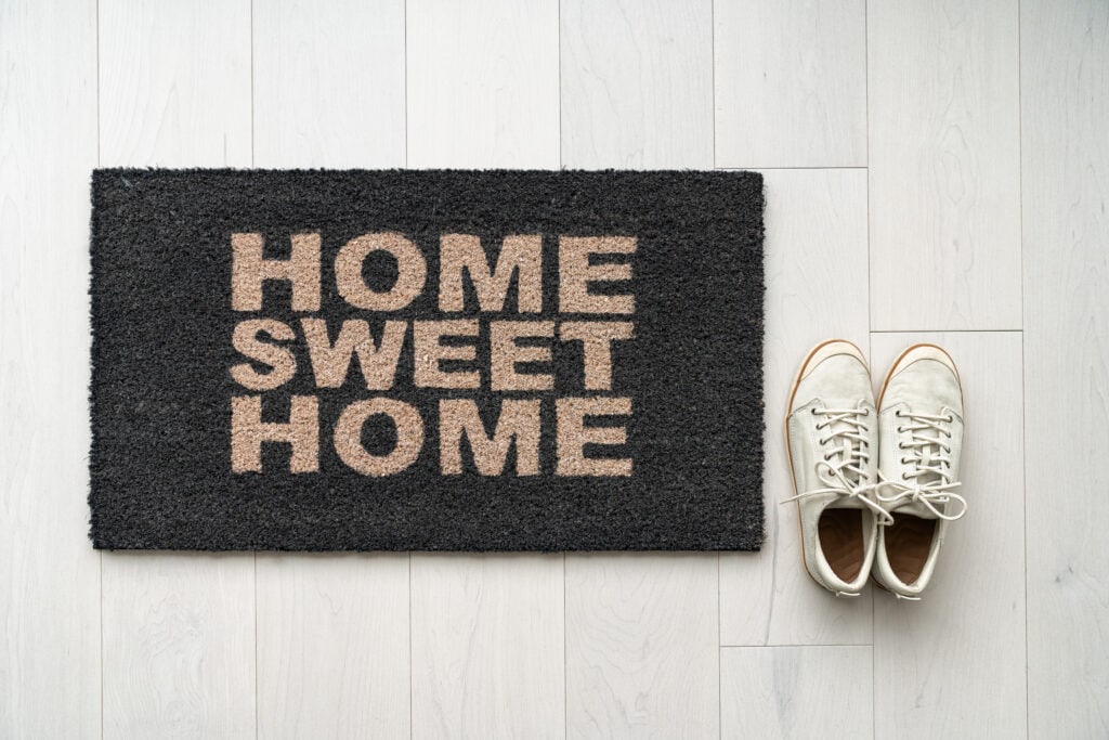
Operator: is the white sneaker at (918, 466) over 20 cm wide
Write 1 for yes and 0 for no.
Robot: 0
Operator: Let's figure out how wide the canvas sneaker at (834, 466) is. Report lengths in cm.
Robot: 9.0 cm
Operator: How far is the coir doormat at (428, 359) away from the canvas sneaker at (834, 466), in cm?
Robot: 43.6 cm
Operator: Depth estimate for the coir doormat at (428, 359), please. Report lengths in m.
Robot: 0.914 m
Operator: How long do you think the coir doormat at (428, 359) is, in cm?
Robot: 70.1 cm
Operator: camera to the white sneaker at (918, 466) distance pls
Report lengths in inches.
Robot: 35.4 in
